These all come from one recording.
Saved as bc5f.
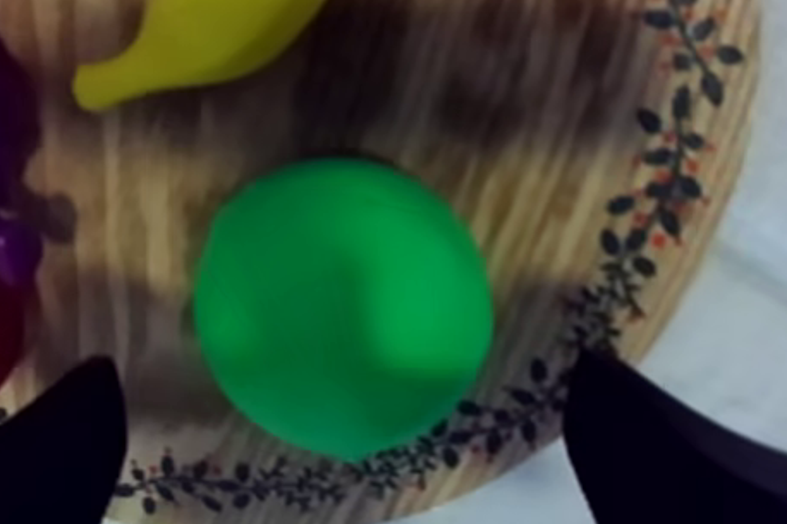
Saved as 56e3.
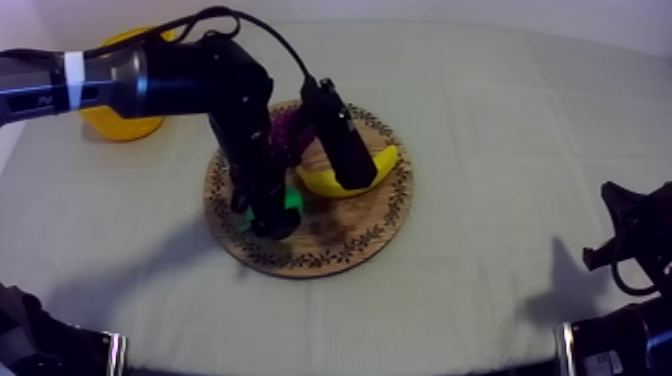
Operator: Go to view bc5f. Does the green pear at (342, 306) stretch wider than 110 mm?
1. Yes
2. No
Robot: 2
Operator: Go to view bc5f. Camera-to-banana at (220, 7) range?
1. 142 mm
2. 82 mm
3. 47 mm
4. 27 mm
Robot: 1
